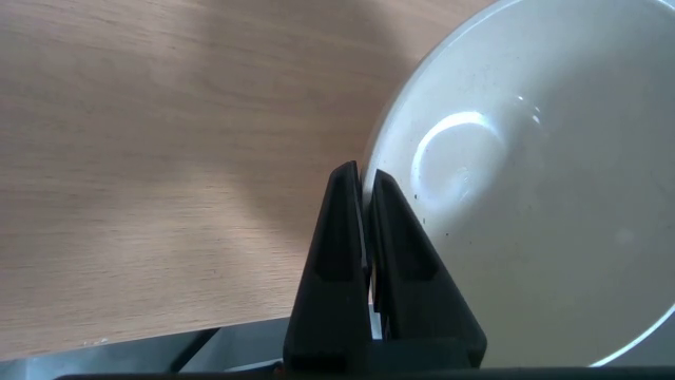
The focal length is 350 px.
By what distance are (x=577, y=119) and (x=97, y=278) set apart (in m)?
0.200

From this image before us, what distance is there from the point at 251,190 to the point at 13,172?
0.240ft

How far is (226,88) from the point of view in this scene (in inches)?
5.42

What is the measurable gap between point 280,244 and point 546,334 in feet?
0.397

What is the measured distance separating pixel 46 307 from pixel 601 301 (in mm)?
211

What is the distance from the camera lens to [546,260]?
160 mm

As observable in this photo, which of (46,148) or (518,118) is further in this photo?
(518,118)

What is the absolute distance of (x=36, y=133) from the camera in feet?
0.352

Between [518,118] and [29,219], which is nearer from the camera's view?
[29,219]

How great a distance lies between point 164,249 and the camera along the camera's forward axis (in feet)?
0.391

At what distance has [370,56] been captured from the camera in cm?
17.2

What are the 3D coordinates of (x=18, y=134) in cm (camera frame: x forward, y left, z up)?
(10.5, 9.9, 1.9)

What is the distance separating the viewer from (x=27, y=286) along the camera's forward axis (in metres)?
0.102

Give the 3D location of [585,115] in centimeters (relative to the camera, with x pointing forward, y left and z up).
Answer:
(14.9, -11.0, 3.5)

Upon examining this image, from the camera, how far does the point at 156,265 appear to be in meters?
0.118

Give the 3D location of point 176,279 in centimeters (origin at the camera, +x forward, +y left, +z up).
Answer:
(12.1, 5.7, -3.0)

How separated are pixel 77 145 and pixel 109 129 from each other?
11mm

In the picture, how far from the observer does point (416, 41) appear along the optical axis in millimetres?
189

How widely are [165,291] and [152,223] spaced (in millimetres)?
25

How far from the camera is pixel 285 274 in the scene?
14.2 cm
